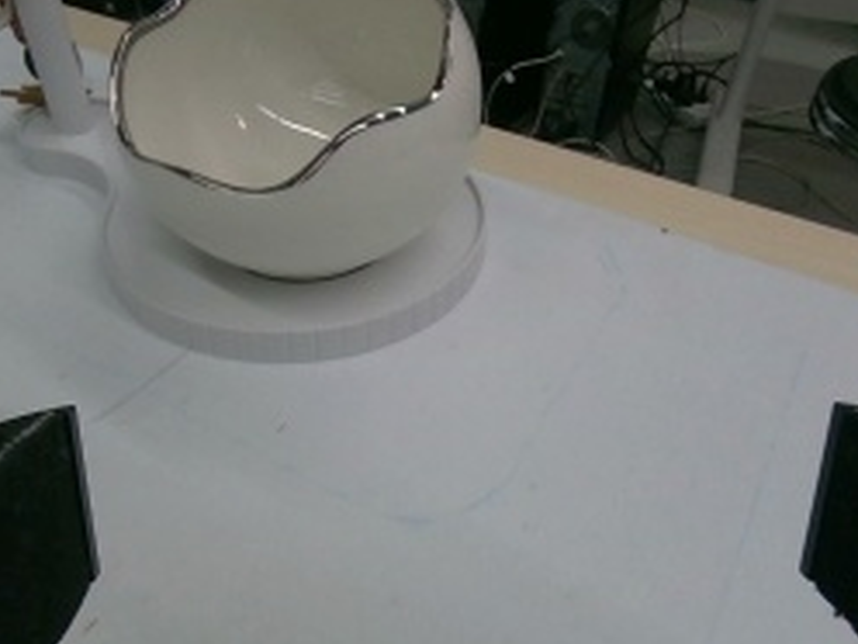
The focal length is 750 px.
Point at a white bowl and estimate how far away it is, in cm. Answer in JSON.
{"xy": [299, 91], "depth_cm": 31.7}
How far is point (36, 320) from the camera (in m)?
0.296
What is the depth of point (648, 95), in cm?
178.5
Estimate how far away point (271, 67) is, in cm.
31.2
